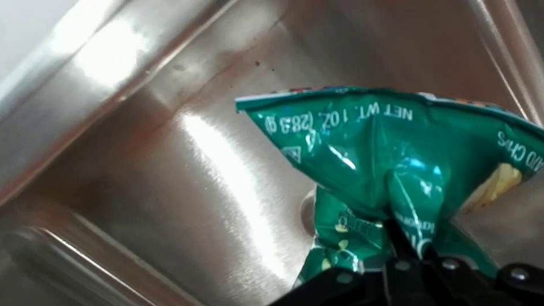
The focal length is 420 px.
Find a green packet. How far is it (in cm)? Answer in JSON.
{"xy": [416, 156], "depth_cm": 13.9}
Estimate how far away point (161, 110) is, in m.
0.303
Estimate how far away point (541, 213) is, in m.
0.339
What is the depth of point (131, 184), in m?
0.333
